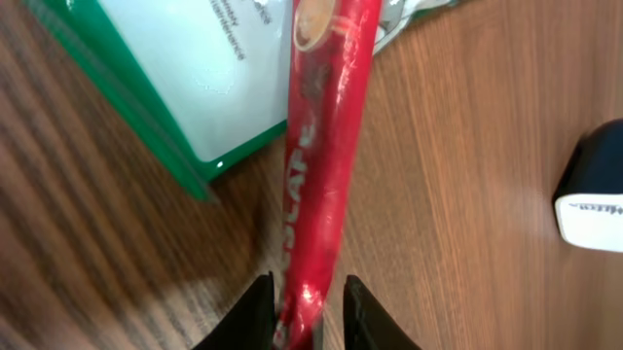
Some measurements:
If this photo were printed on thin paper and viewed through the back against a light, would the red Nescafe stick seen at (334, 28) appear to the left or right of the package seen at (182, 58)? Left.
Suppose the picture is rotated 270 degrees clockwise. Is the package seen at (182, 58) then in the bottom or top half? Bottom.
